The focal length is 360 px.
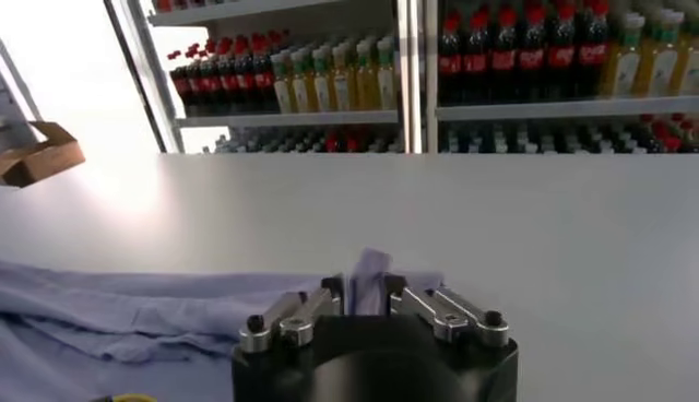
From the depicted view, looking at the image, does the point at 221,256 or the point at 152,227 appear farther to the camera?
the point at 152,227

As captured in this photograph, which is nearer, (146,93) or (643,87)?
(643,87)

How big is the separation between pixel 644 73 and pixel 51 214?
131.5 centimetres

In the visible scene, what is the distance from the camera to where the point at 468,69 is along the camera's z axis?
3.353 ft

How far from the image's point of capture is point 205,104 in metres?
1.366

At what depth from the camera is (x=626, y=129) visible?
1102 mm

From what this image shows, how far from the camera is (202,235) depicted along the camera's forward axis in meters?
0.482

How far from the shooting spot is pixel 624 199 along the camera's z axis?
16.83 inches

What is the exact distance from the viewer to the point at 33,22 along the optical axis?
7.330 ft

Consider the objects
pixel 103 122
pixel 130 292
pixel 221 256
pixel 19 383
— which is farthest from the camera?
pixel 103 122

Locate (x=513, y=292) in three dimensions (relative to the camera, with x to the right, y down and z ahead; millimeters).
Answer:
(146, 79, 328)

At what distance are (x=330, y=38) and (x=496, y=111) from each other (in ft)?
2.232

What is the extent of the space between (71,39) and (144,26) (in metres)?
0.625

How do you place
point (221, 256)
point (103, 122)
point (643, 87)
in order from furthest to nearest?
point (103, 122), point (643, 87), point (221, 256)

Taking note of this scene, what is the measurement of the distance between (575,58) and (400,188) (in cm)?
75.1

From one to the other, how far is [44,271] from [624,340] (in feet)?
1.969

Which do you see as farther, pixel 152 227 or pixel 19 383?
pixel 152 227

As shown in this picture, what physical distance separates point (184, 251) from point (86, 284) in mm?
105

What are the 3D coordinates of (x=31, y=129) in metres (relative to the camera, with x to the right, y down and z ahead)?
(-2.455, -0.578, 2.735)

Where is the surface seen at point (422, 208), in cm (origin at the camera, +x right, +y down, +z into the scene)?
(8.9, 0.3, 46.9)

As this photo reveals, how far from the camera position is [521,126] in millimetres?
1197

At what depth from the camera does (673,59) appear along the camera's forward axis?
0.865m

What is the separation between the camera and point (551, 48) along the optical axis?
93.9 cm
